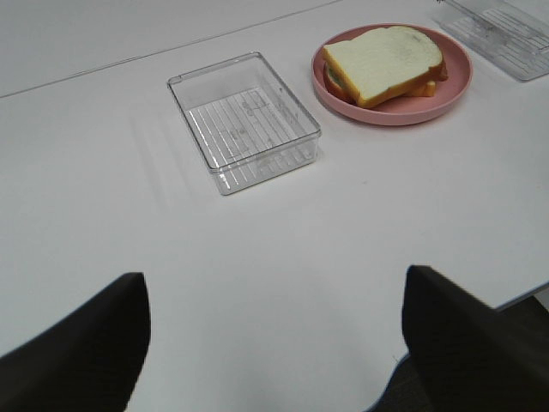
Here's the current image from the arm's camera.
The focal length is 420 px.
The pink plate is at a depth of 54.2 cm.
The slice seen at 380,64 is at a depth of 54.2 cm.
The width across the slice seen at 380,64 works out to 13.6 cm.
